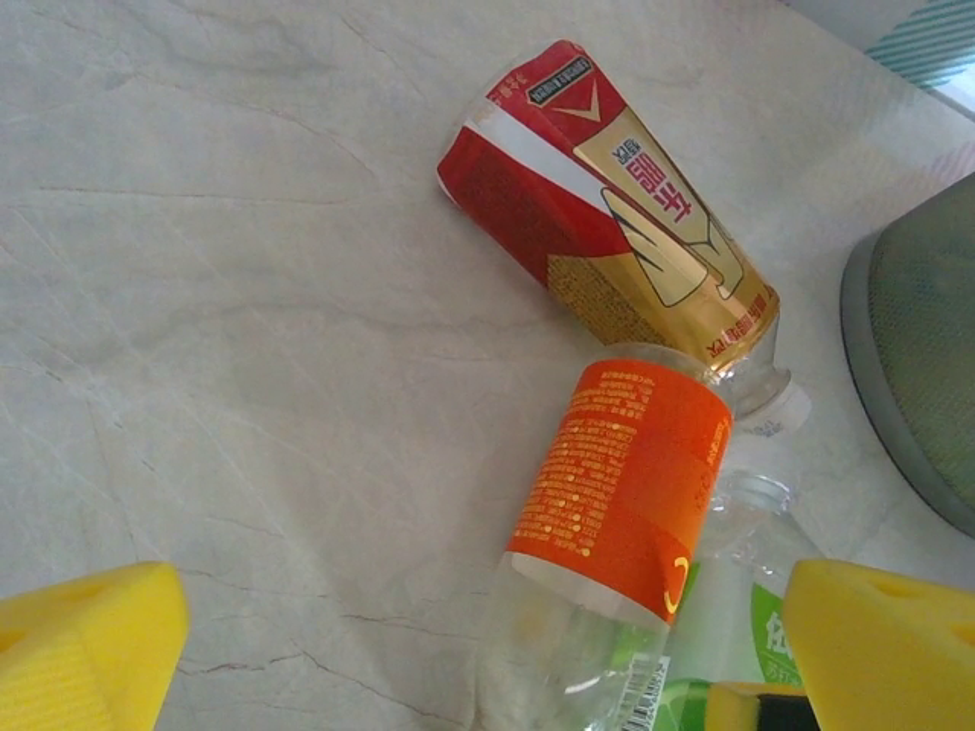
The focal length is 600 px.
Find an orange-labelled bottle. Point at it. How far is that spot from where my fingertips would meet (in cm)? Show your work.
Where the fingertips would meet: at (483, 593), depth ~ 9.3 cm
Orange-labelled bottle: at (625, 472), depth ~ 18.9 cm
Forward = object depth - fingertip depth = 18.9 - 9.3 = 9.6 cm
Right of the fingertips ~ 4.6 cm
Down from the fingertips ~ -0.2 cm
Total distance = sqrt(forward**2 + right**2 + down**2) = sqrt(9.6**2 + 4.6**2 + (-0.2)**2) = 10.6 cm
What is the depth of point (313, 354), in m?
0.217
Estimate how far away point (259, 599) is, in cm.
18.5
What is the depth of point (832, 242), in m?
0.374
